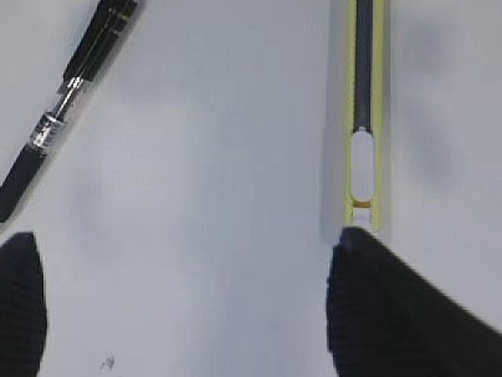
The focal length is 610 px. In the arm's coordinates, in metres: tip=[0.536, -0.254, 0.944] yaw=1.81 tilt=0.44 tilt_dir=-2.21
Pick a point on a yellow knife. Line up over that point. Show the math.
Yellow knife: pixel (360, 93)
Where the gripper would land: (273, 145)
Offset right in the image ≈ 0.036 m
Offset up in the image ≈ 0.024 m
Image right, in the arm's axes = (cos(yaw), sin(yaw)) = (cos(1.81), sin(1.81)) = (-0.237, 0.972)
Image up, in the arm's axes = (-sin(yaw), cos(yaw)) = (-0.972, -0.237)
Move = offset right × image right + offset up × image up = 0.036 × (-0.237, 0.972) + 0.024 × (-0.972, -0.237) = (-0.032, 0.029) m
New position = tip + move = (0.536, -0.254) + (-0.032, 0.029) = (0.504, -0.225) m
Length of the move = √((-0.032)² + 0.029²) = 0.043 m
Already lined up (within 0.02 m)? 0.043 ≥ 0.02, so no
